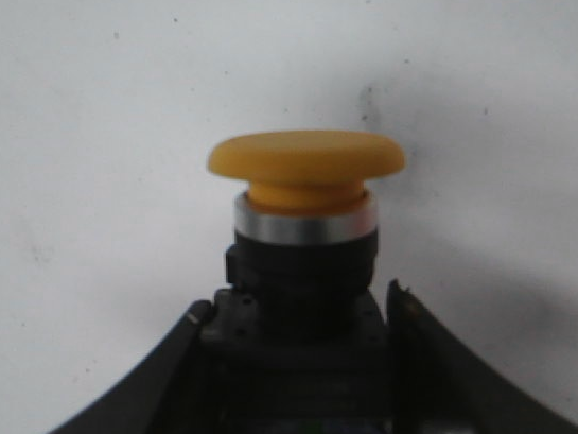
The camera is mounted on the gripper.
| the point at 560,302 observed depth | 17.8 cm. |
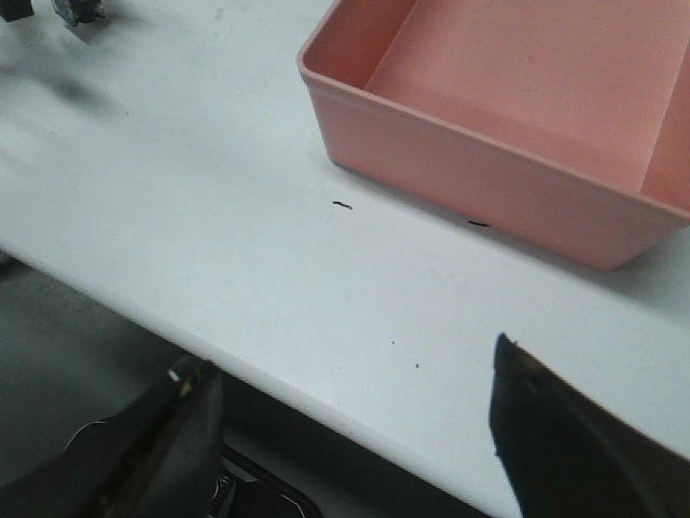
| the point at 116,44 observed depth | 45.8 cm. |
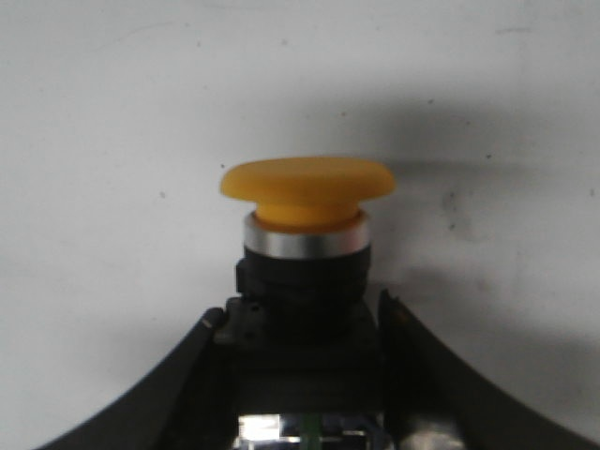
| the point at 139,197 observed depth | 15.3 cm. |
